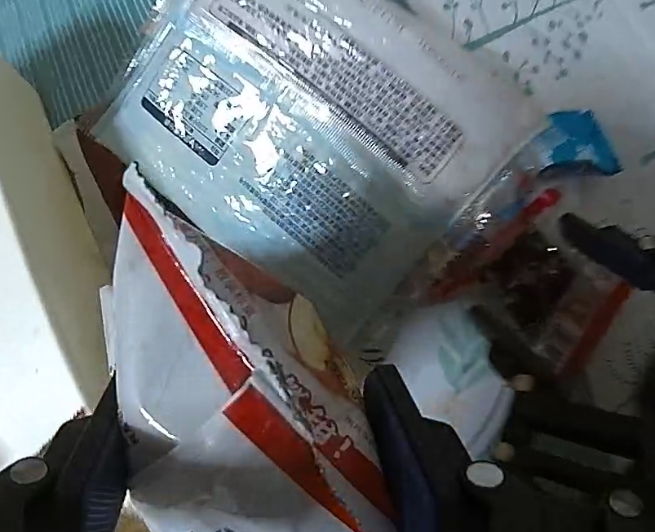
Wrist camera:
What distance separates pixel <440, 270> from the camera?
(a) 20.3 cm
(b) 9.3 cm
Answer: a
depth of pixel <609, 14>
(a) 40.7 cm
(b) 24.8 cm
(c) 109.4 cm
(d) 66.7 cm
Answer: b
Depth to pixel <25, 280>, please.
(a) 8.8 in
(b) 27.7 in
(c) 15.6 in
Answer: a
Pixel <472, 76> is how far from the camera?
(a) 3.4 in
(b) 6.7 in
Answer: b
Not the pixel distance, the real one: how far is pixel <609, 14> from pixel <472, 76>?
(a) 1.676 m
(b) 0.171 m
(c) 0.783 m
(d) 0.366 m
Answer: b
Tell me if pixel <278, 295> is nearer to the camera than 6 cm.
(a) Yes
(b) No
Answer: b
